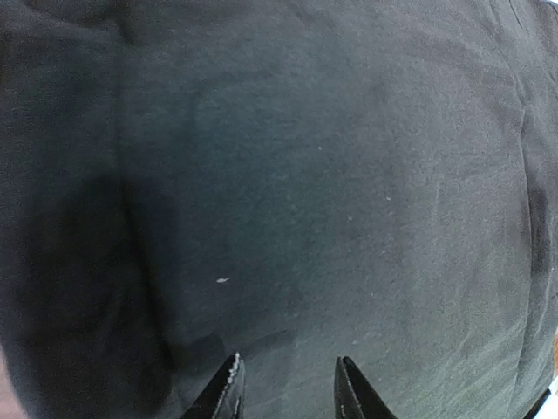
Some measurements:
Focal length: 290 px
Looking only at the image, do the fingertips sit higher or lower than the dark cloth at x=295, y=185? Lower
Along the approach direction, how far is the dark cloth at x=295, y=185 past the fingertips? 5 centimetres
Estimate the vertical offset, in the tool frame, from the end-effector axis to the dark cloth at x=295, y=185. 5 centimetres up
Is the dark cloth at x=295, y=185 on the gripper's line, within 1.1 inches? No
